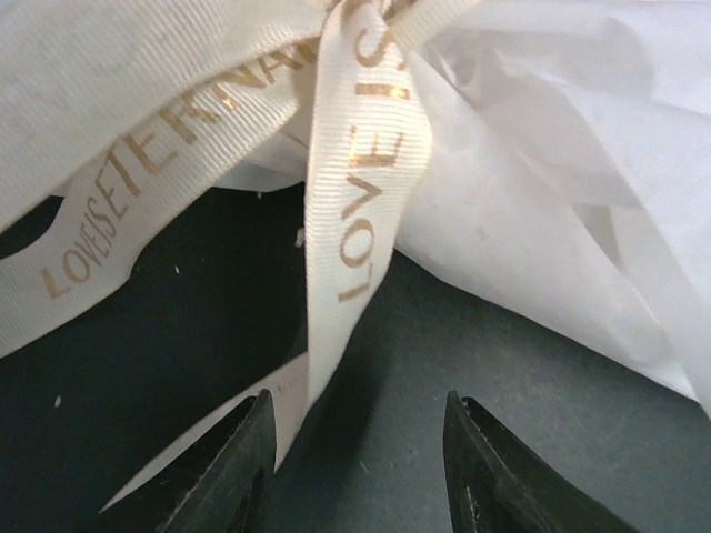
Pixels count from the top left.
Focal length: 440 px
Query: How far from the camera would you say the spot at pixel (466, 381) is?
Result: Maybe 0.124 metres.
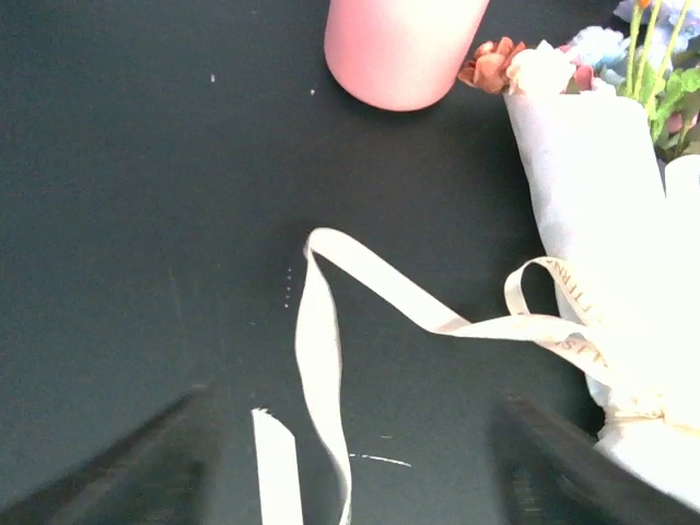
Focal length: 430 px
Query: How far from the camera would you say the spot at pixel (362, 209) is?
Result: Maybe 0.338 metres.
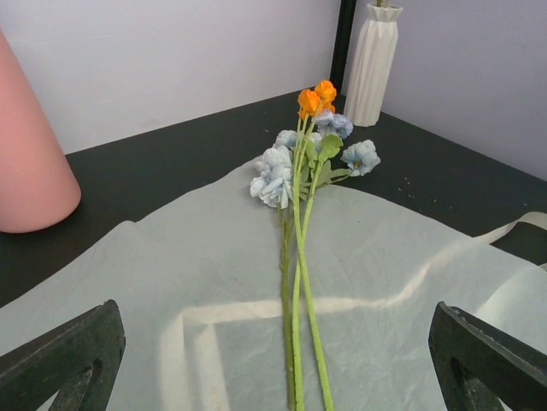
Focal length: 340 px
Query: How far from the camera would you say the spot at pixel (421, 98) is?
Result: Maybe 0.821 metres.
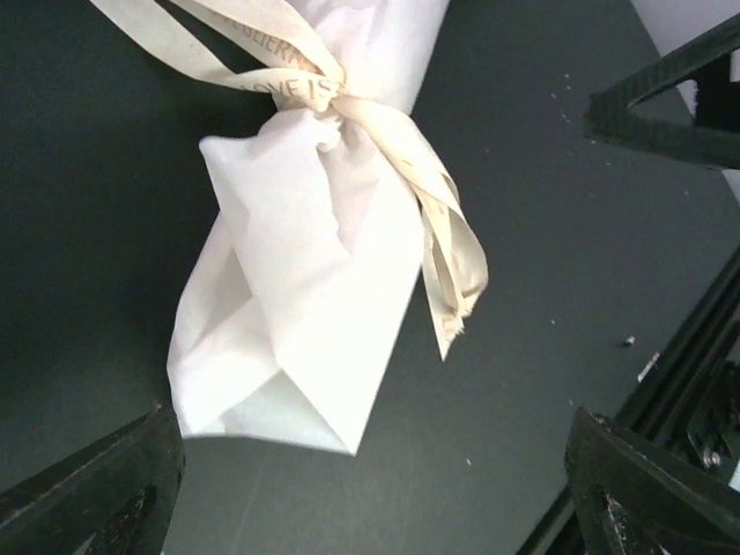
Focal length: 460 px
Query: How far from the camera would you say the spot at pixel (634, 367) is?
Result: Maybe 0.382 metres.
